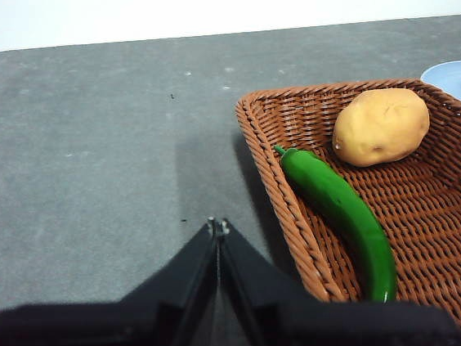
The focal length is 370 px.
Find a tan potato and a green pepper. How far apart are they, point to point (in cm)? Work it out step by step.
Tan potato: at (383, 124), depth ≈ 29.9 cm
Green pepper: at (323, 188), depth ≈ 27.1 cm
Offset across the image ≈ 7.4 cm
Depth offset = 29.9 - 27.1 = 2.8 cm
Distance = √(offset across the image² + depth offset²) = √(7.4² + 2.8²) = 7.9 cm
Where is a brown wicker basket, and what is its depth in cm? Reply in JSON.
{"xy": [419, 195], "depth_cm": 30.1}
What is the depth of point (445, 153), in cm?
32.2
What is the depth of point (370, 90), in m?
0.338
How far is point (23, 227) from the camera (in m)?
0.302
